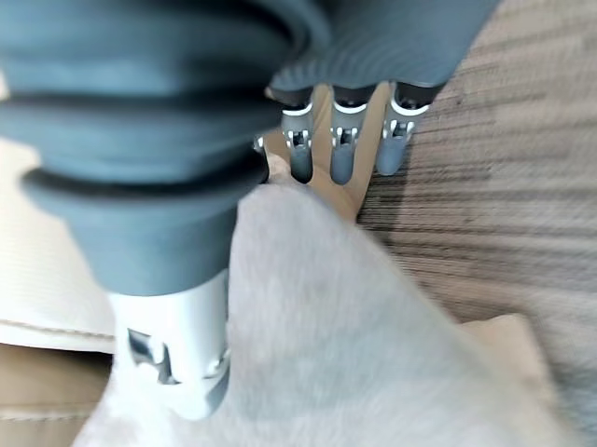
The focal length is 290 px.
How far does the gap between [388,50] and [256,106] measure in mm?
42

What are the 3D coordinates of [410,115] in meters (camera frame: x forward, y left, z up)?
(0.140, -0.060, 0.058)

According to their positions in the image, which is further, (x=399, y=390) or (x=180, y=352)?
(x=399, y=390)

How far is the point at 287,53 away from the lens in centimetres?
6.1

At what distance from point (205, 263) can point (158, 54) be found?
0.132 feet

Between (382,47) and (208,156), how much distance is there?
0.174 feet

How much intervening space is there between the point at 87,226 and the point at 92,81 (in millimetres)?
26

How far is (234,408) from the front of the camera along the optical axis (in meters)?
0.12

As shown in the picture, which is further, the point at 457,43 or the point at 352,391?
the point at 352,391

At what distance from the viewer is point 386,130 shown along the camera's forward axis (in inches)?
6.08

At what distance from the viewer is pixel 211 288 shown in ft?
0.24

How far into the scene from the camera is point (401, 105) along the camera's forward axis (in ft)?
0.44

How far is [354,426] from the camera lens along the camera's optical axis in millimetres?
137

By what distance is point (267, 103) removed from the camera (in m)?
0.06

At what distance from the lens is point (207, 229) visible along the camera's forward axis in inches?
2.46

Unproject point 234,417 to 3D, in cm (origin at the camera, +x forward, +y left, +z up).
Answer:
(12.4, 2.1, -7.6)

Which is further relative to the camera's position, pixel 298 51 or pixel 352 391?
pixel 352 391
